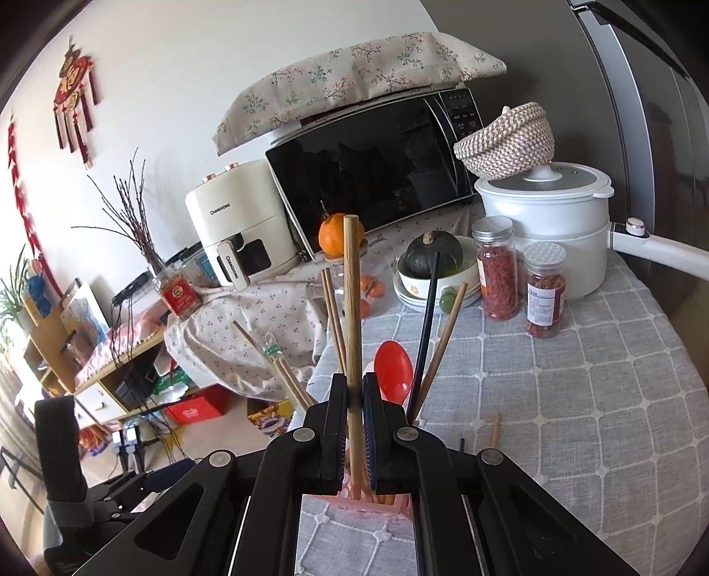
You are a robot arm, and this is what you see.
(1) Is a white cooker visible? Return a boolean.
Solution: True
